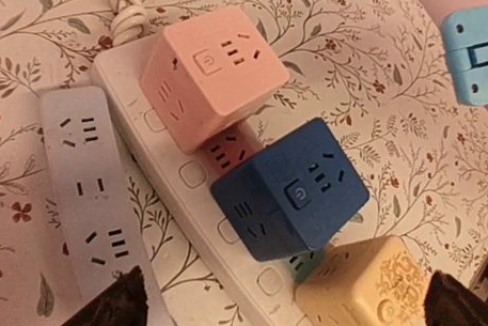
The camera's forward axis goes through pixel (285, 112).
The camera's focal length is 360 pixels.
[request] Using the camera's axis convention (x right, y down, z forward), give the vector in mm that goes from the gripper's fingertips to the white socket strip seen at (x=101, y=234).
[reply] [-101, 15, 82]
